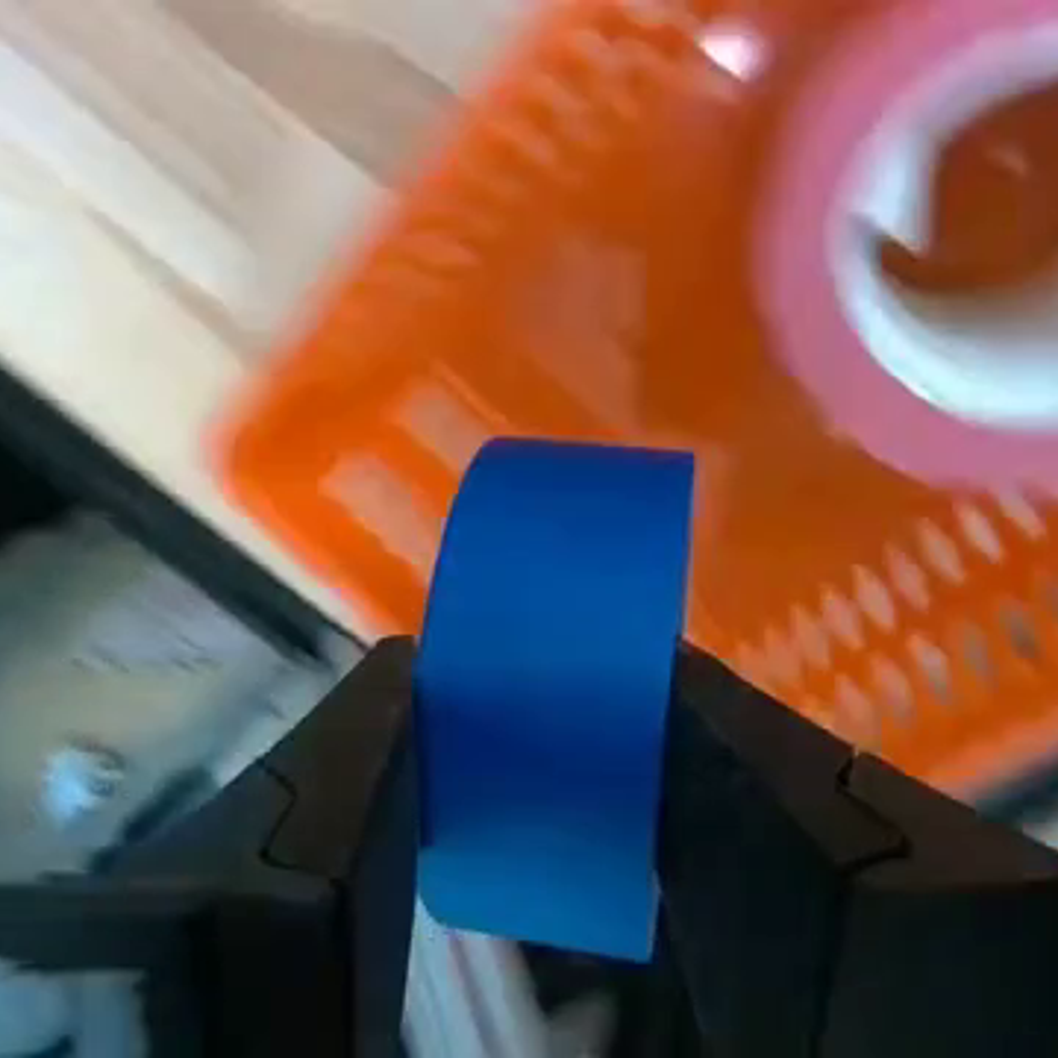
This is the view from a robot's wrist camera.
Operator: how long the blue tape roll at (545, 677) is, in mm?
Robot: 51 millimeters.
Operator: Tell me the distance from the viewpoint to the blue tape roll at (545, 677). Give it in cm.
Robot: About 9.0 centimeters from the camera.
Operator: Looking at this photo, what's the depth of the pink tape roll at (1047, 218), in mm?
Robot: Depth: 142 millimeters.
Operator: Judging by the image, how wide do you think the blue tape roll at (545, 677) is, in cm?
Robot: About 2.4 centimeters.
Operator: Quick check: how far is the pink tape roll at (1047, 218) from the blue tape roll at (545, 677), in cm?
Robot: Close to 11.3 centimeters.
